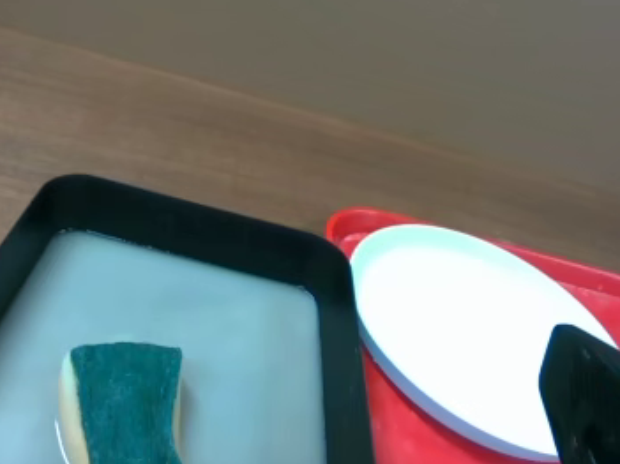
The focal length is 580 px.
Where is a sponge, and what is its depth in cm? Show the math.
Pixel: (120, 376)
Endpoints: (60, 406), (179, 406)
Apparent size = 179 - 60 = 119 px
Actual size ≈ 4.9 cm
Distance from the camera = focal length × actual size / apparent size = 580 × 4.9 / 119 = 23.9 cm
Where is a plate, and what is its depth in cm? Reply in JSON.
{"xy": [461, 309], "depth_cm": 39.4}
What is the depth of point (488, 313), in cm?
39.8
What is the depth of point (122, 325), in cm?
30.6
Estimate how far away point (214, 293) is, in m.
0.345
